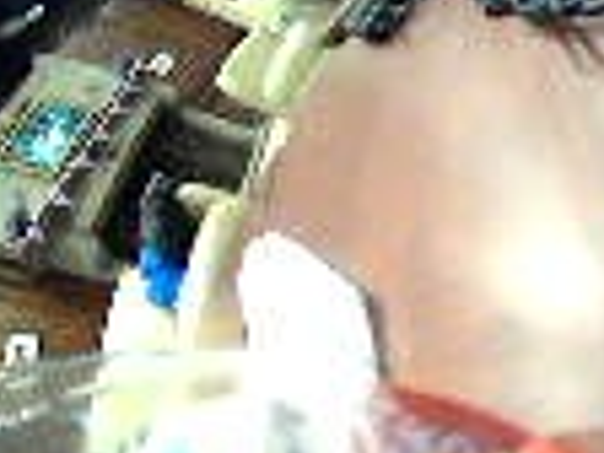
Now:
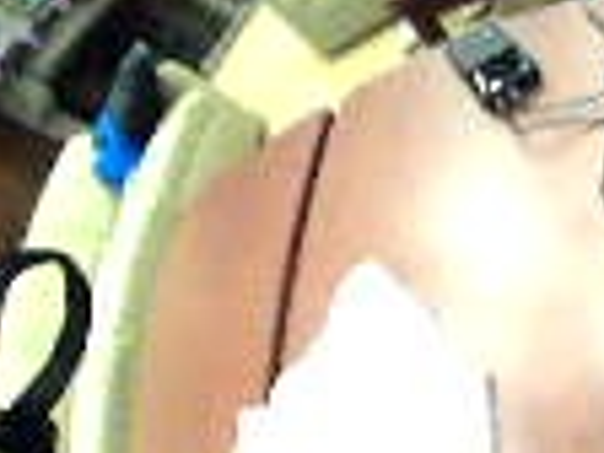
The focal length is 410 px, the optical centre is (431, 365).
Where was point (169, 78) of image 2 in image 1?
[194, 198]
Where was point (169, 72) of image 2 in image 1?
[192, 193]
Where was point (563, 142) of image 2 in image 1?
[446, 13]
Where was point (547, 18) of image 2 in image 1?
out of view
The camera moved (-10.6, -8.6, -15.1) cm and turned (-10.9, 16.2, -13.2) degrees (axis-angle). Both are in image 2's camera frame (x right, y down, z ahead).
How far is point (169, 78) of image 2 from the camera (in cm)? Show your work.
Match in image 1: (194, 198)
Lens distortion: too large to triangulate
Estimated depth ≈ 101.4 cm
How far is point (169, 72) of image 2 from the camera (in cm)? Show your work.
Match in image 1: (192, 193)
Lens distortion: too large to triangulate
Estimated depth ≈ 101.0 cm
